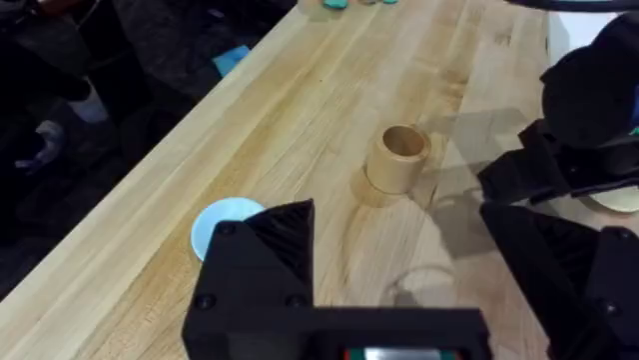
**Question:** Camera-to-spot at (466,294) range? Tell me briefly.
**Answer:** Around 13.6 in.

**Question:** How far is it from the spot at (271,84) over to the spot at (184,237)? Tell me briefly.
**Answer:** Around 9.9 in, point to point.

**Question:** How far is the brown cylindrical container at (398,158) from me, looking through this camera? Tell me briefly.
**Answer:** 14.4 in or so.

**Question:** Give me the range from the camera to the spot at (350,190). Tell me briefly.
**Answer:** Maybe 16.2 in.

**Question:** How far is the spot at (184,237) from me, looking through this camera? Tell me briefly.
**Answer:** Depth: 14.3 in.

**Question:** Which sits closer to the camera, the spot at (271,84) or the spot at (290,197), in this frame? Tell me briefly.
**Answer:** The spot at (290,197) is closer.

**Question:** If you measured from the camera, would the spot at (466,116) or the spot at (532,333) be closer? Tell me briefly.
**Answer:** The spot at (532,333) sits closer.

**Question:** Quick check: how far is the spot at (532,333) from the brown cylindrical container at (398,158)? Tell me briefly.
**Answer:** approx 7.8 in

